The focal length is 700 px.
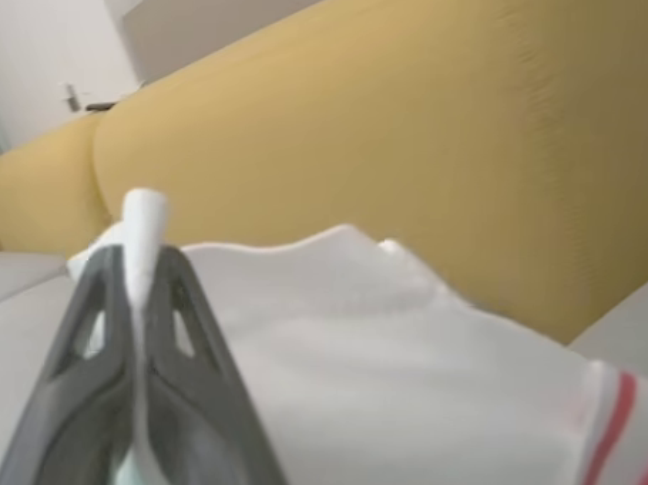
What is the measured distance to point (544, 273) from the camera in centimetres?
76.6

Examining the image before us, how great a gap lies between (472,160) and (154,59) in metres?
1.178

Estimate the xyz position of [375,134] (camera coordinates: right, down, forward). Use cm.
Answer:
(5.5, -12.5, 83.8)

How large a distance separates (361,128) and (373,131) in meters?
0.021

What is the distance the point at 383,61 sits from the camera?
0.797 metres

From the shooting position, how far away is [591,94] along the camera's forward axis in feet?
2.376

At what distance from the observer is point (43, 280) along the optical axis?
1.588m

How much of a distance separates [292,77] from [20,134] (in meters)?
2.197

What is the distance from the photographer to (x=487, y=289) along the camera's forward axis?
0.808 m

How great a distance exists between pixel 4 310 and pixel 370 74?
0.854 m

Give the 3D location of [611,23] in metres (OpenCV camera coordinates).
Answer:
(0.269, -0.212, 0.746)

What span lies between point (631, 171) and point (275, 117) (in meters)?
0.416

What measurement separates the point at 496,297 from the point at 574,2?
0.302 m

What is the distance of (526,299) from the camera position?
78.6 centimetres

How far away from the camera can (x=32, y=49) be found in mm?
2255

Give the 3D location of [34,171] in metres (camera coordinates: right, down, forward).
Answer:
(-0.794, -0.198, 1.818)

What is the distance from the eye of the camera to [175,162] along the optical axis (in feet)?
3.975

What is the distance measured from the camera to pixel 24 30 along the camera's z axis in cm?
222.7
